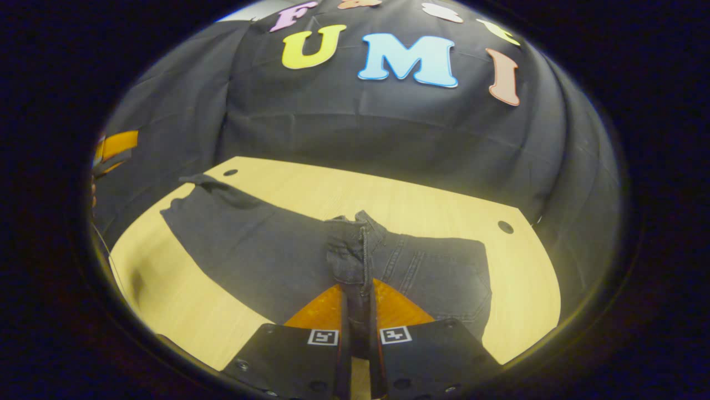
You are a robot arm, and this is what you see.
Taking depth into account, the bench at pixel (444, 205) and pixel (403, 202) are 11.9 centimetres apart.
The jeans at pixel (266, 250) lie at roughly 22.6 centimetres from the camera.
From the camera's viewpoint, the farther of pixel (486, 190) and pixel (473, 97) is pixel (486, 190).
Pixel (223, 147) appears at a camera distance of 91.6 centimetres.
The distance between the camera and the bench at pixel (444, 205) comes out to 44.1 centimetres.
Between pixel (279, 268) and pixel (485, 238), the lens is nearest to pixel (279, 268).
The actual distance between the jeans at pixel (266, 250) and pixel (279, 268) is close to 4.1 centimetres.
